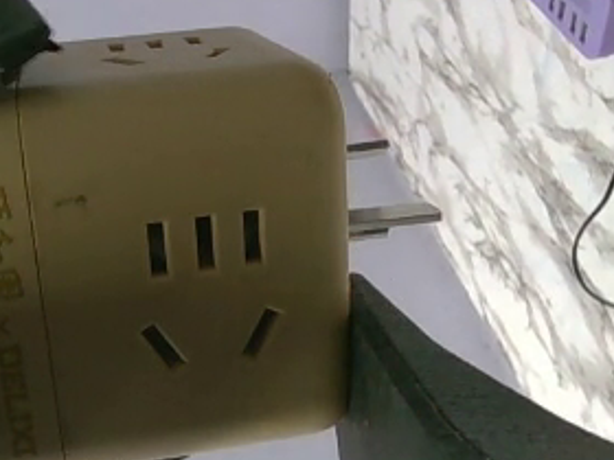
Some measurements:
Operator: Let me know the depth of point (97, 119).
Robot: Approximately 10.6 cm.
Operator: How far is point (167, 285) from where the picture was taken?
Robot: Approximately 11.4 cm.
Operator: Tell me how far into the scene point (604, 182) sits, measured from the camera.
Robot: Approximately 56.1 cm.
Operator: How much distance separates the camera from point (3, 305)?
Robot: Approximately 10.8 cm.
